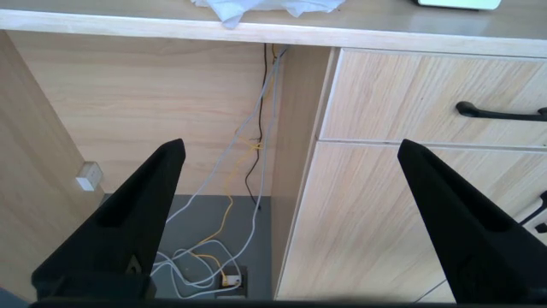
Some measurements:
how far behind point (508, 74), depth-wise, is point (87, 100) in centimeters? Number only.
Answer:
62.9
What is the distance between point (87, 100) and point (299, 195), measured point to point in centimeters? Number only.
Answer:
84.8
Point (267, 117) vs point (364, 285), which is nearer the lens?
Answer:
point (364, 285)
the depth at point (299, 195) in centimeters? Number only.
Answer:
46.2
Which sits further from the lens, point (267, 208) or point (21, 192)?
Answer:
point (267, 208)
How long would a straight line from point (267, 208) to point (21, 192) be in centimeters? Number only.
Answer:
84.1
